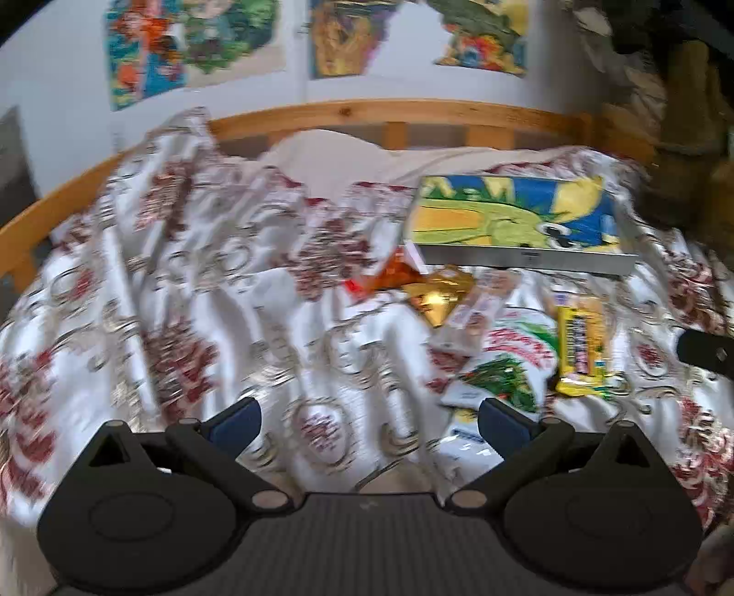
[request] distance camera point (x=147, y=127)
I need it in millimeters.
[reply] Roughly 657mm from the viewpoint.
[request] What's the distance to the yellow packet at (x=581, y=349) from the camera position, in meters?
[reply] It's roughly 0.297m from the lens.
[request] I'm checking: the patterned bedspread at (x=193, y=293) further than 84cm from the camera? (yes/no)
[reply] no
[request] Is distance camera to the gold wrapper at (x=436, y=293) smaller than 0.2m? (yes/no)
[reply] no
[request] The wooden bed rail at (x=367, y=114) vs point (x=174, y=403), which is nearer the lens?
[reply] Point (x=174, y=403), I think.
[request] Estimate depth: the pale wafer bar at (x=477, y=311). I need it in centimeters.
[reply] About 33.1cm from the camera.
